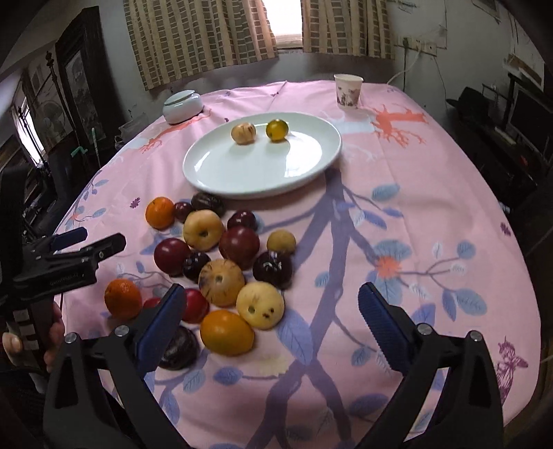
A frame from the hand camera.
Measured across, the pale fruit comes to 4.0 cm.
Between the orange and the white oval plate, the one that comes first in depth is the orange.
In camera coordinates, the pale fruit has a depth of 15.3 cm.
